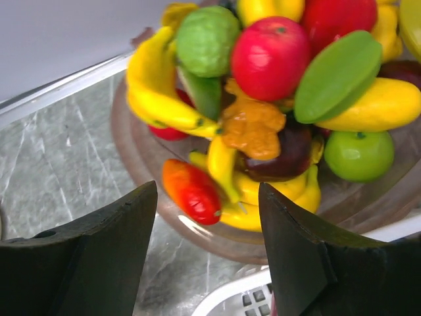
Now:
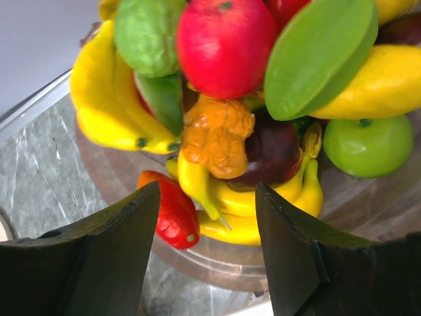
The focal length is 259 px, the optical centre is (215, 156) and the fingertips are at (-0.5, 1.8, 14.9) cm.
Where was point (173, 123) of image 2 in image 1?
[211, 116]
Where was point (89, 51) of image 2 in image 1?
[146, 47]
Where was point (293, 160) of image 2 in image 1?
[307, 156]
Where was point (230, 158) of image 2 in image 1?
[268, 144]
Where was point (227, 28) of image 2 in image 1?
[281, 45]
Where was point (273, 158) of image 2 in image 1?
[293, 153]
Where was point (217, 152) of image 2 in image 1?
[256, 139]
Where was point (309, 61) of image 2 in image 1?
[334, 79]
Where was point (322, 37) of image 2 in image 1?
[346, 63]
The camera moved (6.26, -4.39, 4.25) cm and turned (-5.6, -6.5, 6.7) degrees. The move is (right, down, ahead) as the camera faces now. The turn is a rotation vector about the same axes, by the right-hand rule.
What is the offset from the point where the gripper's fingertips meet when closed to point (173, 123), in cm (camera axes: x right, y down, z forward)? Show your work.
Same point in image 1: (211, 116)
Lens distortion: small
Corrected for the turn = (211, 116) rotated by (5.6, 6.5, -6.7) degrees = (234, 88)
Parallax in x = 234 - 173 = 61 px
Pixels from centre = 234 - 215 = 19 px
Depth = (focal length · move right - pixels from centre · move ahead) / parallax = (259 · 6.26 - 19 · 4.25) / 61 = (1621.34 - 80.75) / 61 = 1540.59 / 61 = 25.3 cm
Right of the camera = (x - centre x) · depth / focal length = (173 - 215) · 25.3 / 259 = -4.1 cm
Down from the camera = (y - centre y) · depth / focal length = (123 - 156) · 25.3 / 259 = -3.2 cm
Offset = (right, down, depth) - fingertips = (-4.1, -3.2, 25.3) - (-0.5, 1.8, 14.9) = (-3.6, -5.0, 10.4) cm
If I closed now, would that point be between the fingertips? no
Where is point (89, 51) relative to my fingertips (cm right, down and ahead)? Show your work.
Same point in image 1: (146, 47)
Lens distortion: small
Corrected for the turn = (146, 47) rotated by (5.6, 6.5, -6.7) degrees = (160, 27)
Parallax in x = 160 - 89 = 71 px
Pixels from centre = 160 - 215 = -55 px
Depth = (focal length · move right - pixels from centre · move ahead) / parallax = (259 · 6.26 - (-55) · 4.25) / 71 = (1621.34 - (-233.75)) / 71 = 1855.09 / 71 = 26.1 cm
Right of the camera ≈ -12.9 cm
Down from the camera ≈ -10.7 cm
Offset = (right, down, depth) - fingertips = (-12.9, -10.7, 26.1) - (-0.5, 1.8, 14.9) = (-12.4, -12.5, 11.2) cm
If I closed now, would that point be between the fingertips? no
